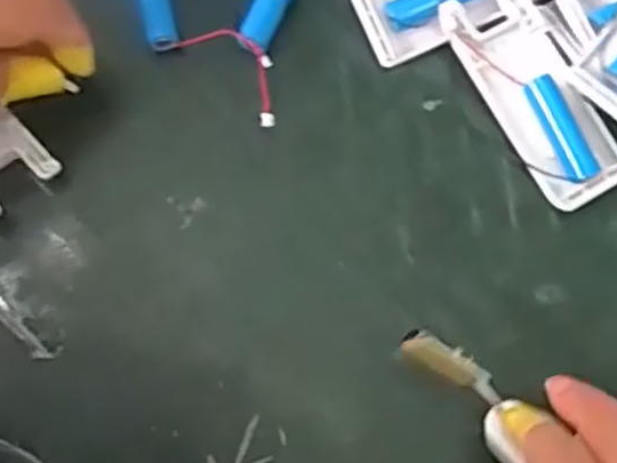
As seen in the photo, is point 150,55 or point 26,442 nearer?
point 26,442

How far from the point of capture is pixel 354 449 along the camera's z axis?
0.334m

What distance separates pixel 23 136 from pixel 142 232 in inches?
2.60

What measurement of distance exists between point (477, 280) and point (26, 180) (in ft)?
0.659

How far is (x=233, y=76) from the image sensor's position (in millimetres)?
370

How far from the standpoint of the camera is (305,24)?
375 millimetres

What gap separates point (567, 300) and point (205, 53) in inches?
7.64

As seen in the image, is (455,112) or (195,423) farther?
(455,112)

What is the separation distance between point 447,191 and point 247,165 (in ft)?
0.292

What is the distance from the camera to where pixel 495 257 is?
13.98 inches

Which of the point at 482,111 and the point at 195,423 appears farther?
the point at 482,111

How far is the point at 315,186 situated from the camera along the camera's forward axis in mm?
359

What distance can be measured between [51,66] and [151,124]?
4.8 centimetres

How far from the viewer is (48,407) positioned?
337 millimetres

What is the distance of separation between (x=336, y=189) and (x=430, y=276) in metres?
0.055

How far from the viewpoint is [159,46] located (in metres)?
0.373

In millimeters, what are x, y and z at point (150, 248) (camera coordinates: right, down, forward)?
(-68, 7, 357)

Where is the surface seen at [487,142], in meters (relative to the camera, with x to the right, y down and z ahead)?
(0.080, -0.040, 0.366)

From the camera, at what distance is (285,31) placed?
37.2 centimetres

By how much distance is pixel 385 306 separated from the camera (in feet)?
1.142

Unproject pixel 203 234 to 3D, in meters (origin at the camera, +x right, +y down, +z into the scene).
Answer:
(-0.045, 0.001, 0.357)
